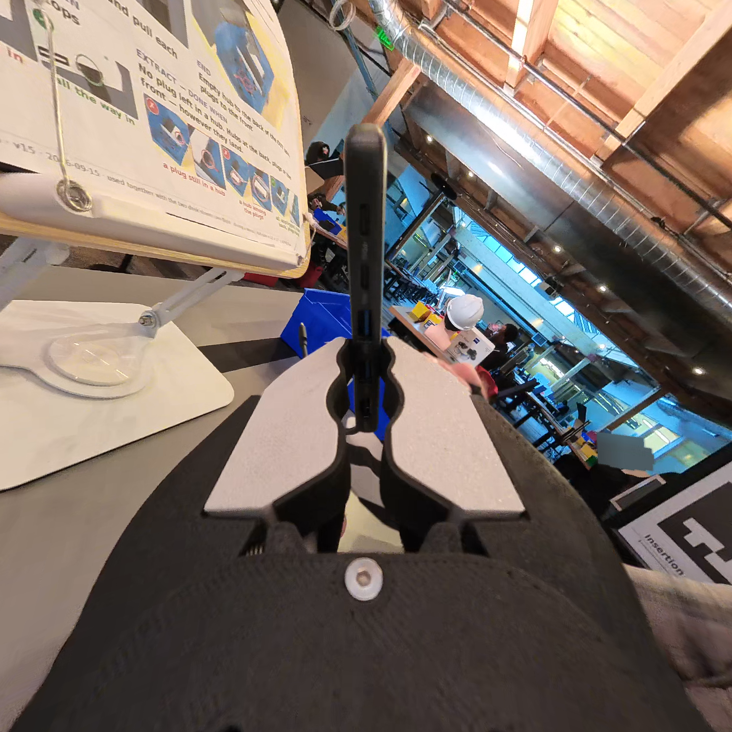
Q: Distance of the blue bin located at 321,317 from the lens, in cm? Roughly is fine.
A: 51
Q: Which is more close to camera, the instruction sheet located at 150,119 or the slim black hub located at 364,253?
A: slim black hub
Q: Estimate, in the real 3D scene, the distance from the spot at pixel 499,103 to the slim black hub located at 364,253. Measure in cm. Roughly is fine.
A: 443
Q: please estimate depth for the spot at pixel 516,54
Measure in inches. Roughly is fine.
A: 106
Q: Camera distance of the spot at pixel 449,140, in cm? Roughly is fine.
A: 403
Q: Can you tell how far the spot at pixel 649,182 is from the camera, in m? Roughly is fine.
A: 3.22
